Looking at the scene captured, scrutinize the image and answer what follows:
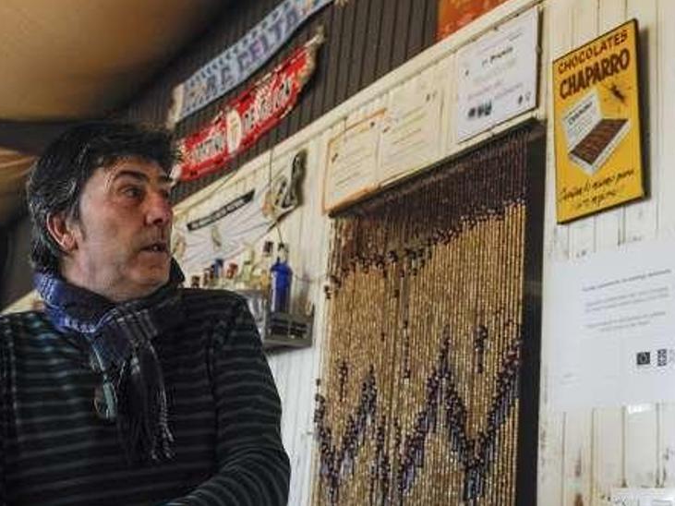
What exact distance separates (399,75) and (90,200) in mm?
1856

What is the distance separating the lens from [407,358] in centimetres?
284

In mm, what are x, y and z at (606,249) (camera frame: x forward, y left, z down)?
(2223, -586, -7)

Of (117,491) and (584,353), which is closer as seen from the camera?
(117,491)

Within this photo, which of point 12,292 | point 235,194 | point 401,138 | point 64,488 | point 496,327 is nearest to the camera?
point 64,488

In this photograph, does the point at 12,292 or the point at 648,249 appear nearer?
the point at 648,249

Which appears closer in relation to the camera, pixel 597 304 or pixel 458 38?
pixel 597 304

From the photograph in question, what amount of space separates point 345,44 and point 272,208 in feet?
2.17

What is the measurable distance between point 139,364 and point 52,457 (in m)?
0.16

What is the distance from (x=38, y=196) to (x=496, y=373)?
1271 millimetres

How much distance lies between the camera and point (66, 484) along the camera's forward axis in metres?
1.33

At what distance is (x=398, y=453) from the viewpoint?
2771mm

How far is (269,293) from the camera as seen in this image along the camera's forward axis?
3.49m

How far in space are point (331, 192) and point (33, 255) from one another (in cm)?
193

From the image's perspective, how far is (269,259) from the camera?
12.4 ft

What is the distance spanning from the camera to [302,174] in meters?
3.69

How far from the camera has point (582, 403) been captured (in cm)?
220

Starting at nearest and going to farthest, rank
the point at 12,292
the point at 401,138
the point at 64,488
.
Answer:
the point at 64,488 < the point at 401,138 < the point at 12,292

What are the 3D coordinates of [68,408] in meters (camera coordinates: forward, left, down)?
(1.38, 0.35, 0.20)

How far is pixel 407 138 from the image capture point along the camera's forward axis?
10.1 ft

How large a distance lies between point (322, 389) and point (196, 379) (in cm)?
187

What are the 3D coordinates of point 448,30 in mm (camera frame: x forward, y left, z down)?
(2994, -322, -646)

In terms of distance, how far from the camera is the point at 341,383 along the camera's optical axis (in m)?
3.17
